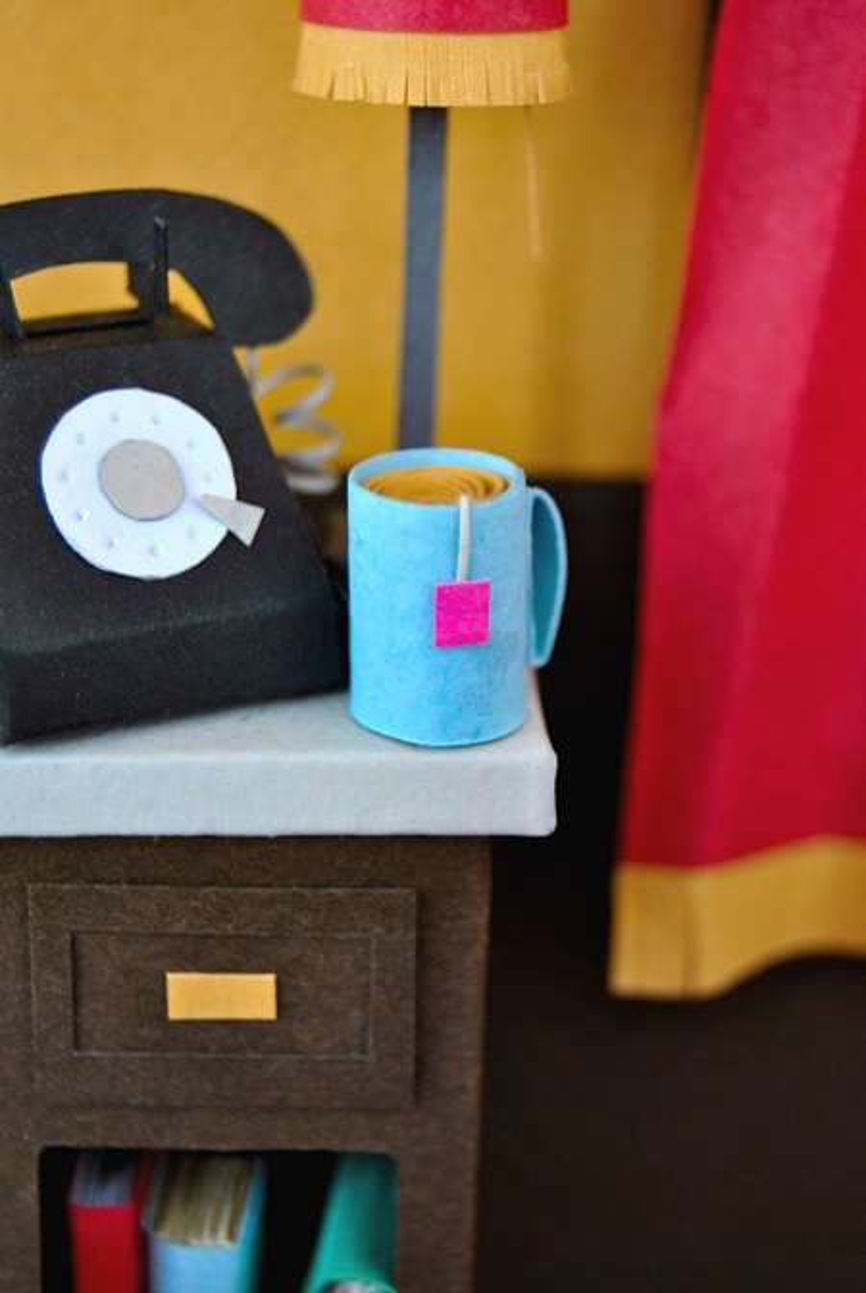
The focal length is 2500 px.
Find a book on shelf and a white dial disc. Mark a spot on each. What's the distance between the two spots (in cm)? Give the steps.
Book on shelf: pixel (108, 1220), depth ≈ 27.0 cm
White dial disc: pixel (127, 501), depth ≈ 25.0 cm
Difference across the image ≈ 7.7 cm
Depth difference = 27.0 - 25.0 = 2.0 cm
Distance = √(difference across the image² + depth difference²) = √(7.7² + 2.0²) = 8.0 cm
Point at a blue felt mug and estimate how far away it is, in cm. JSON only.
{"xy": [449, 595], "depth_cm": 24.3}
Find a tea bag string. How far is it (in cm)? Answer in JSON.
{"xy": [464, 537], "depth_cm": 24.1}
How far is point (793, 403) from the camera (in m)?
0.291
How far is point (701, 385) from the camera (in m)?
0.291
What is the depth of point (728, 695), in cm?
30.3
